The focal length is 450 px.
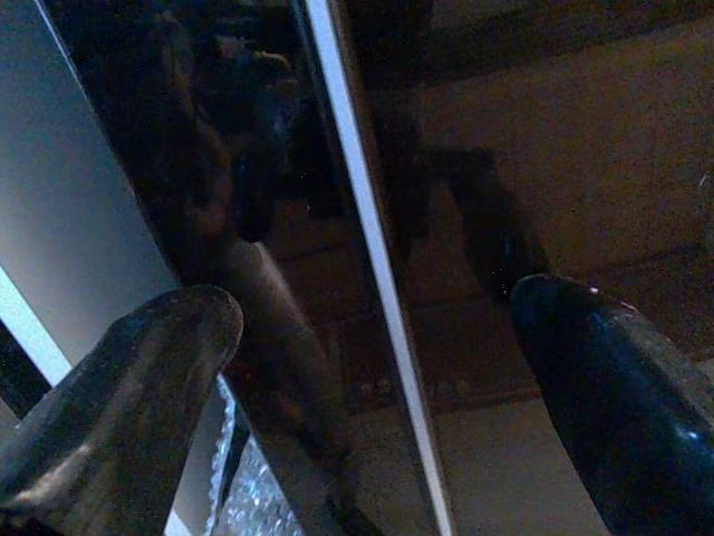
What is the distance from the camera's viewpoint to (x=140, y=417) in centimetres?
6.4

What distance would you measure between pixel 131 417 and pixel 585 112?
95 millimetres

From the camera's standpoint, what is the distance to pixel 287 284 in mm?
106

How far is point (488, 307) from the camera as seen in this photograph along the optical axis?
9.3 cm

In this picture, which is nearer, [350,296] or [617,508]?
[617,508]

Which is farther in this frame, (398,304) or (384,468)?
(384,468)

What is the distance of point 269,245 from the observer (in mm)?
100

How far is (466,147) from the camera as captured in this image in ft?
0.303

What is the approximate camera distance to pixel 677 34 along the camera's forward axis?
0.080m

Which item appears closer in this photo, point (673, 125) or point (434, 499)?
point (673, 125)

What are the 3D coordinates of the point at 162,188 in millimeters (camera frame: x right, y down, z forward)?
(-40, -15, 91)

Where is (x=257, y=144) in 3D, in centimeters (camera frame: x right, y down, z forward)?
(-1.9, -2.3, 8.7)

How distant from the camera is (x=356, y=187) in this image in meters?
0.092

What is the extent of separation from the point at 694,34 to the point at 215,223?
0.096 m

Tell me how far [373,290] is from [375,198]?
0.022 metres

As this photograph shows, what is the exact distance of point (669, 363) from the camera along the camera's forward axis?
0.215ft

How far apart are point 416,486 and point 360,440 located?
0.025 metres

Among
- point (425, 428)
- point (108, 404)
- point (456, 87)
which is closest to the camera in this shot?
point (108, 404)

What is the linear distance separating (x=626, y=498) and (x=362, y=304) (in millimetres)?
61

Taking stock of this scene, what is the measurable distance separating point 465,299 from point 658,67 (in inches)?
2.22

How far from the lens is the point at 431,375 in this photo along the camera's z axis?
108 millimetres

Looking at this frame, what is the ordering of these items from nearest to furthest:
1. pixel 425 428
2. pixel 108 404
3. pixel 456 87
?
pixel 108 404
pixel 456 87
pixel 425 428

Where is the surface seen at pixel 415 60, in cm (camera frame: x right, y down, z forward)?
(1.0, -3.7, 8.2)
